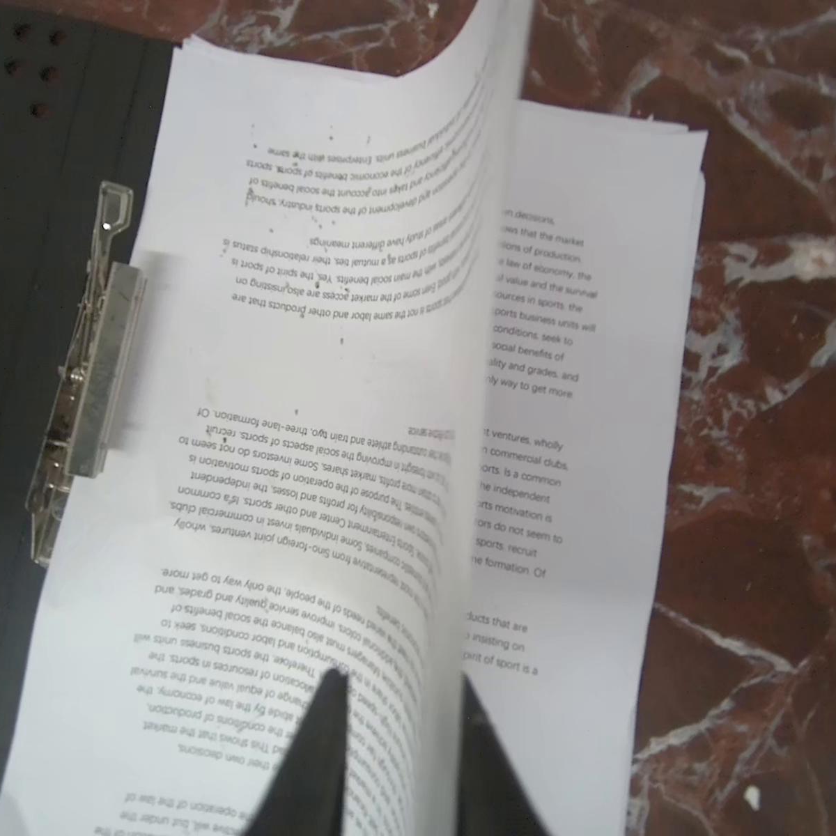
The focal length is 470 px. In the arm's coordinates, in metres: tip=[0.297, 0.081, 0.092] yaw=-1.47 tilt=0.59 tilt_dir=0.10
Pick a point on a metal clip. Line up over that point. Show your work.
Metal clip: at (73, 454)
Where the gripper would land: (383, 597)
Gap right in the picture ~ -0.102 m
Gap up in the picture ~ 0.047 m
Picture right, in the arm's axes = (cos(yaw), sin(yaw)) = (cos(-1.47), sin(-1.47)) = (0.101, -0.995)
Picture up, in the arm's axes = (-sin(yaw), cos(yaw)) = (0.995, 0.101)
Move = gap right * picture right + gap up * picture up = -0.102 * (0.101, -0.995) + 0.047 * (0.995, 0.101) = (0.036, 0.106) m
Target = tip + move = (0.297, 0.081) + (0.036, 0.106) = (0.333, 0.187) m
Distance to move = sqrt(0.036**2 + 0.106**2) = 0.112 m
Lined up before moving (within 0.02 m)? 0.112 >= 0.02, so no
